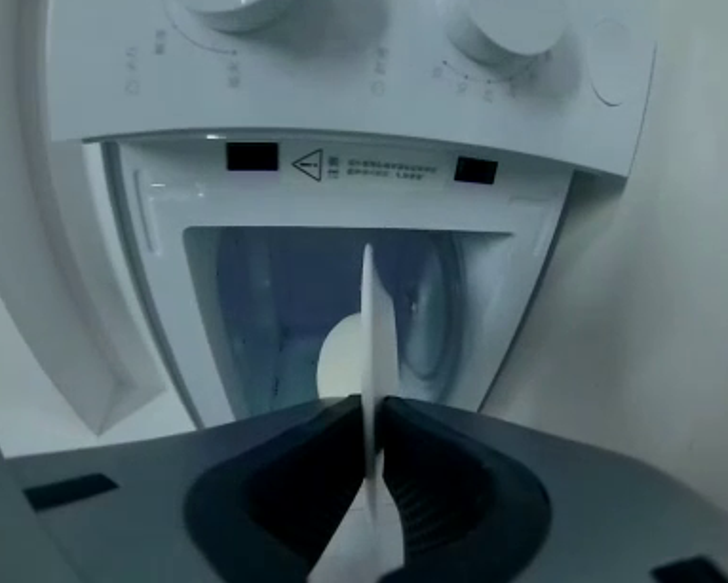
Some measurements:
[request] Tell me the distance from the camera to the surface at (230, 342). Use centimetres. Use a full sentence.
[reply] The range from the camera to the surface at (230, 342) is 19.1 centimeters.
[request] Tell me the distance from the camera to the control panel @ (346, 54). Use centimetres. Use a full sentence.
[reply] The range from the camera to the control panel @ (346, 54) is 6.5 centimeters.
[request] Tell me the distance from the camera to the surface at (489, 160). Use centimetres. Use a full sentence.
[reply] The range from the camera to the surface at (489, 160) is 12.2 centimeters.
